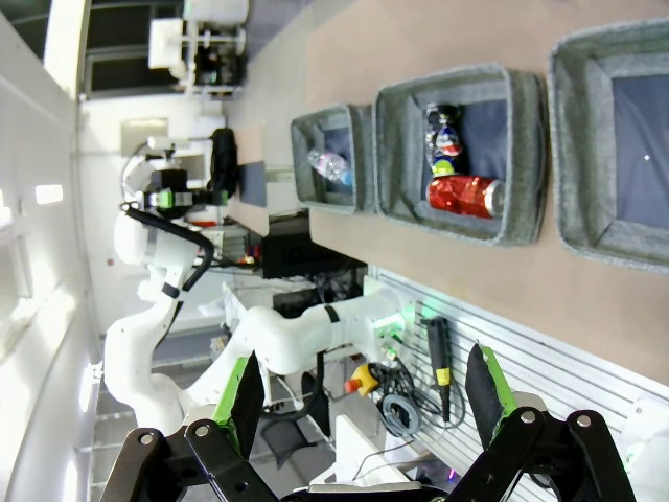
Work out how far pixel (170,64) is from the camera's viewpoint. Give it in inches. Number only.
174.1
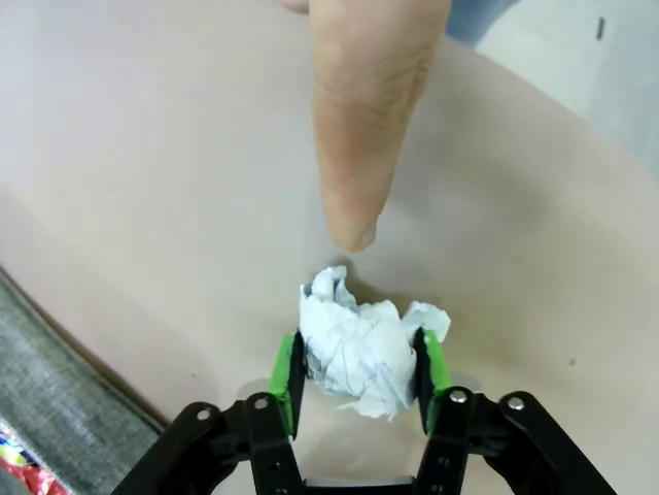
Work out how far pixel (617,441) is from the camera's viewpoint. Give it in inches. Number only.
5.7
